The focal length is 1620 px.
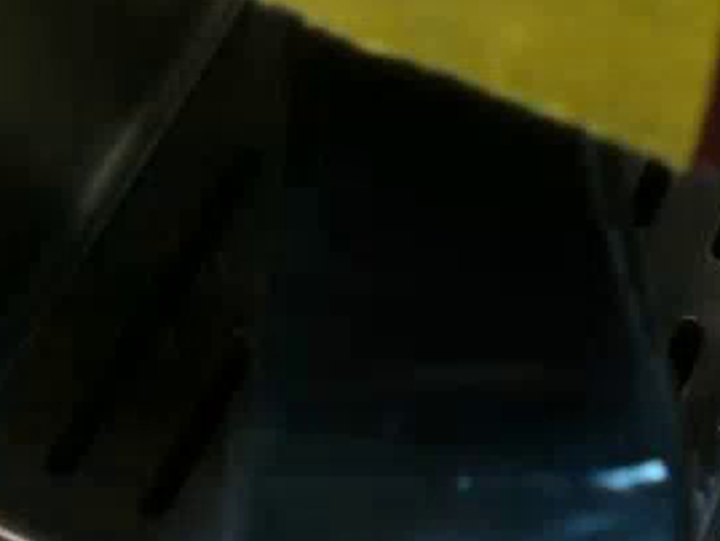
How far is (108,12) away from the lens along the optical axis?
0.254m

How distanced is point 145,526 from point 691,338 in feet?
0.306

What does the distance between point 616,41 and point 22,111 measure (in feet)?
0.601

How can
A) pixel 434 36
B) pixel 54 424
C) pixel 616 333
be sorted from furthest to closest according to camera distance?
pixel 54 424 → pixel 616 333 → pixel 434 36

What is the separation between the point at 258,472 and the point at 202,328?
0.177m

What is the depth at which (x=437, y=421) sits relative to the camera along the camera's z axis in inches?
3.46

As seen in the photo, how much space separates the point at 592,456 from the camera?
0.086 m

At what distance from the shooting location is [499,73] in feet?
0.237

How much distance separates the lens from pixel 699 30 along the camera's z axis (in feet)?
0.215

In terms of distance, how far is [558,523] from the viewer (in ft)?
0.275

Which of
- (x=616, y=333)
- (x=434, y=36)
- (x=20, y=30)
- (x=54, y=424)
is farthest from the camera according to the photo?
(x=54, y=424)

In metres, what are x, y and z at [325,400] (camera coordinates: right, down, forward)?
(-0.002, 0.007, 0.089)

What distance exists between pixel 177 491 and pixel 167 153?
0.208 ft

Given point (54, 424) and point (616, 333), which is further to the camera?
point (54, 424)

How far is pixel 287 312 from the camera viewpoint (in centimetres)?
9.4

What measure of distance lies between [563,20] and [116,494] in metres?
0.190

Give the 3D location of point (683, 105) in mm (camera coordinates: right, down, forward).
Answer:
(14, -7, 69)

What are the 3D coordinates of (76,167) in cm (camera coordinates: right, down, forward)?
(-4.5, -1.6, 26.3)

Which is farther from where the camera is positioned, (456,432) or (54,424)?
(54,424)

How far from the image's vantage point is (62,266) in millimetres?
267

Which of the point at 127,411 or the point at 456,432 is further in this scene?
the point at 127,411

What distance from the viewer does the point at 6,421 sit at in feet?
0.832
